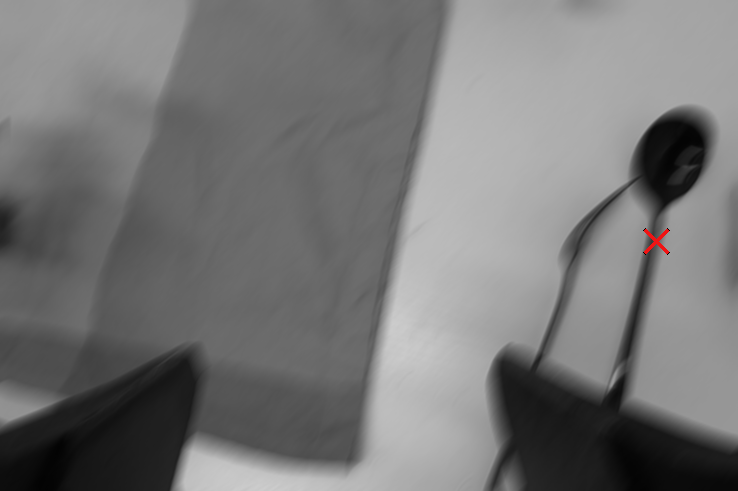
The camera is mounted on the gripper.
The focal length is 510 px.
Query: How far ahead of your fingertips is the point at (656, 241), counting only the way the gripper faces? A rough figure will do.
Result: 142 millimeters
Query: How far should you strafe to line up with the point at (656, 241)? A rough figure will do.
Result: right by 190 millimeters
